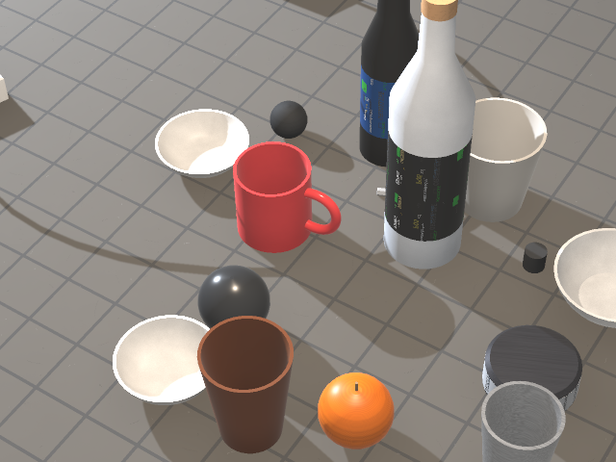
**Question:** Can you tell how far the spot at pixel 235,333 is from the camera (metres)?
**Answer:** 1.14 metres

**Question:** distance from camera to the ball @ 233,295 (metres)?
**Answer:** 1.20 metres

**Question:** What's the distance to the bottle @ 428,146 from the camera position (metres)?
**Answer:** 1.18 metres

